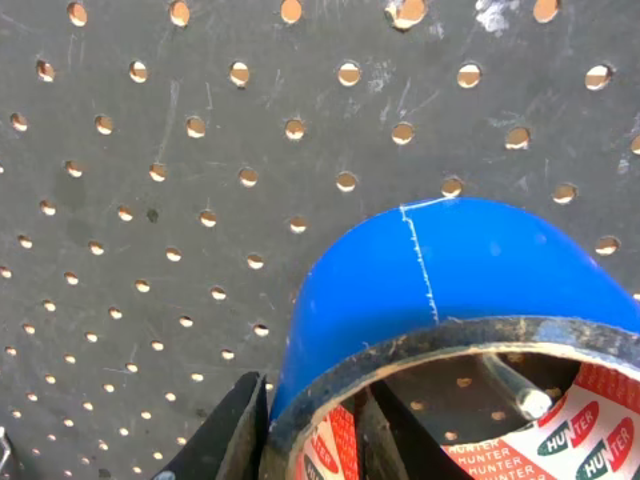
- left/right distance from the fingertips to the roll at (459, 288)
Measure in cm.
- right 2.5 centimetres
